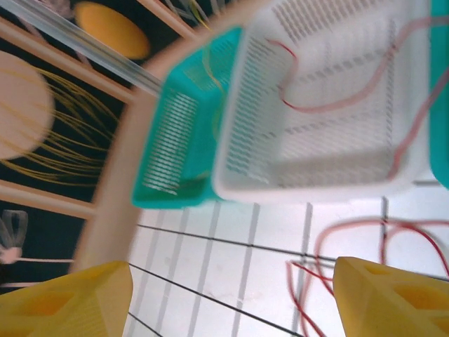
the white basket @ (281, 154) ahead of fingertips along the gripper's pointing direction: 363 mm
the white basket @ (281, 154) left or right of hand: right
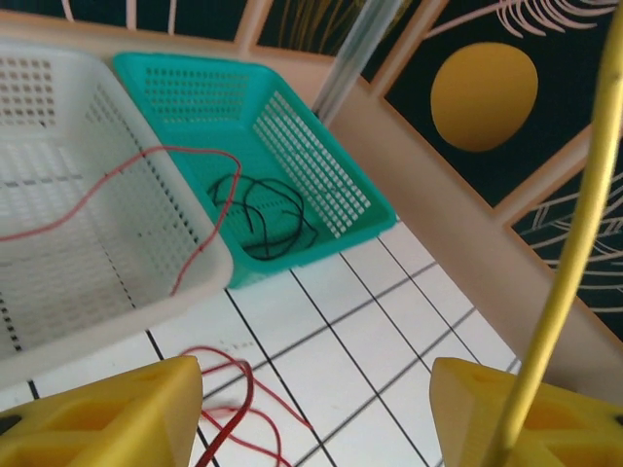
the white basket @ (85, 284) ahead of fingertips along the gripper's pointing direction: 248 mm
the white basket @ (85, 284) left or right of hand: left
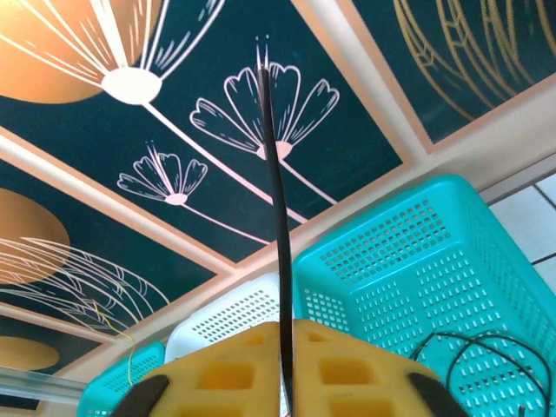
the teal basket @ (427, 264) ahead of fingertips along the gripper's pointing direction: 330 mm
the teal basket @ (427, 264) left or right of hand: right
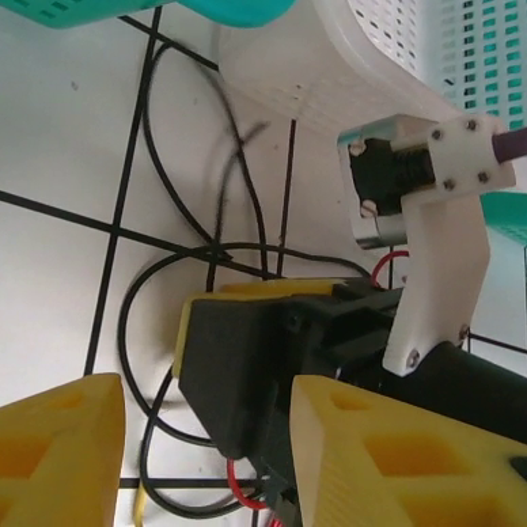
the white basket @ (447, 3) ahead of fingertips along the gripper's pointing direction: 367 mm
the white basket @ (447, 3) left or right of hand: right
